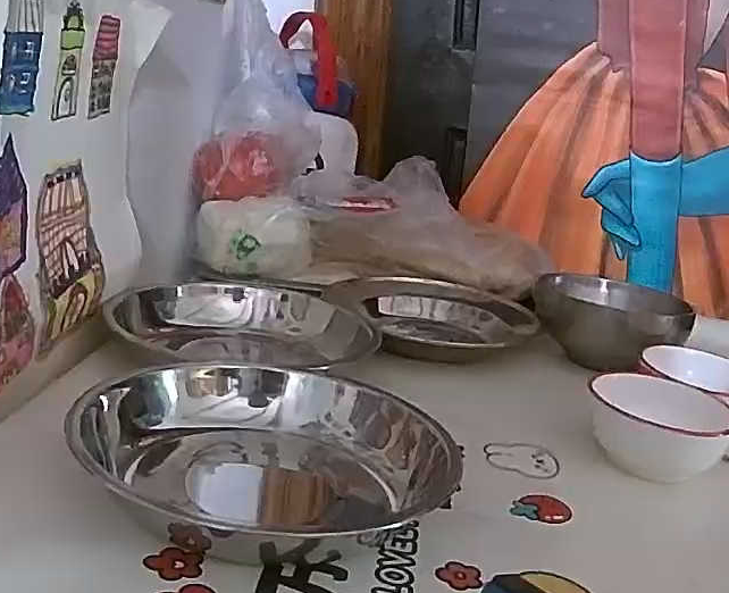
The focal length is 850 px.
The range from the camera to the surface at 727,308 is 44.2 in.
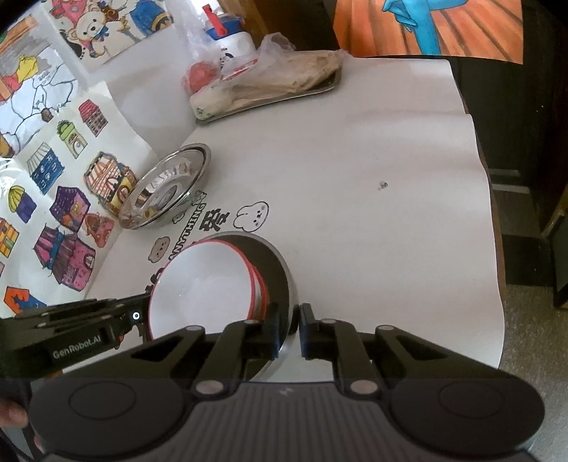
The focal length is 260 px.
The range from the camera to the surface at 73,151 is 11.3 in.
